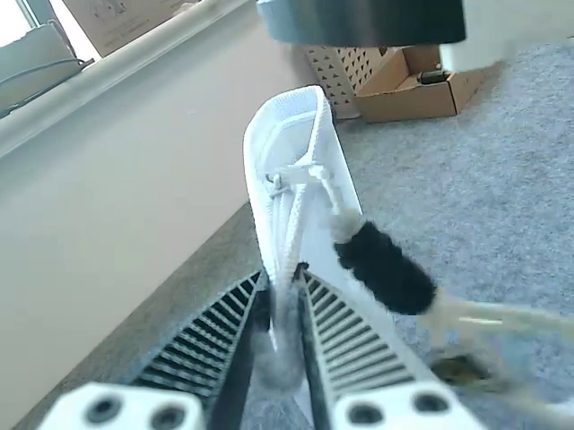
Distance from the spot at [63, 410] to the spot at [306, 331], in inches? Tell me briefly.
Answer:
Around 2.2 in.
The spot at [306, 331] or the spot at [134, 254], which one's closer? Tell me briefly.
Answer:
The spot at [306, 331] is closer.
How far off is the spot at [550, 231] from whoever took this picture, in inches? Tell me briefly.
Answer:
It's about 13.8 in away.
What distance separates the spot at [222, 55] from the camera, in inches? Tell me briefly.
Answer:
About 26.3 in from the camera.
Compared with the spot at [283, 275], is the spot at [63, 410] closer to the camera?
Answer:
yep
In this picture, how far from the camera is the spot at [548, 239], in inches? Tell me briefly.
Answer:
It's about 13.6 in away.
